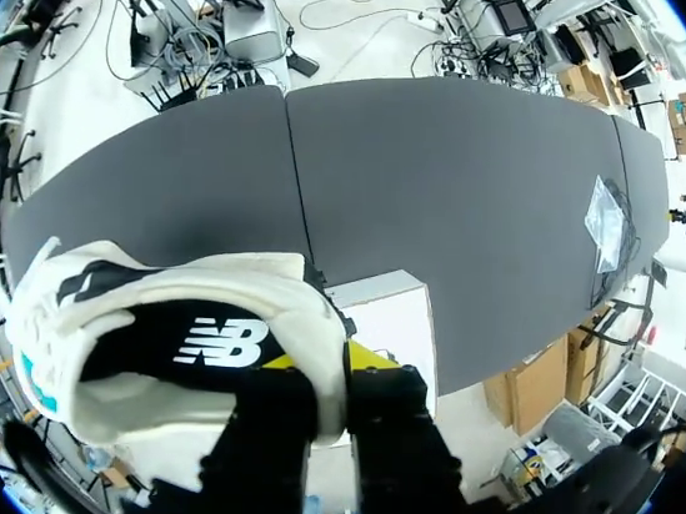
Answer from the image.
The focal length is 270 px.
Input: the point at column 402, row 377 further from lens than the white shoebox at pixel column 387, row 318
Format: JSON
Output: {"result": false}
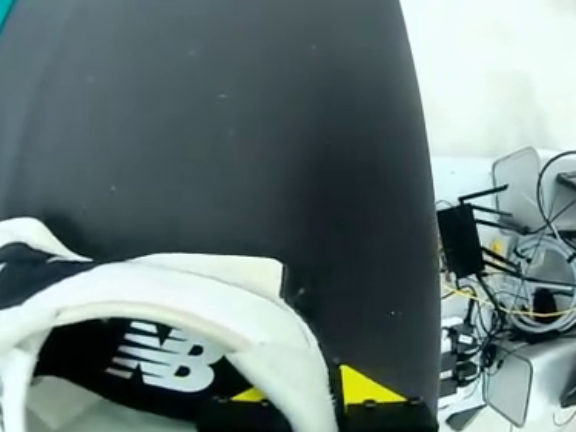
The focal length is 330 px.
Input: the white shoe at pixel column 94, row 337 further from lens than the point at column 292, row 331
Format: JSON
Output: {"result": true}
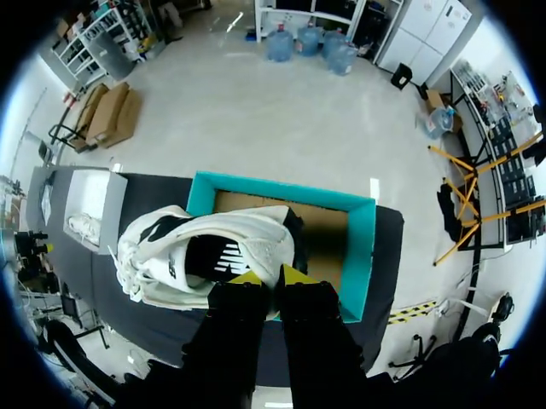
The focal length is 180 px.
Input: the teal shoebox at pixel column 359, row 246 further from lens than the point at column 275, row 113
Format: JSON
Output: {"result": false}
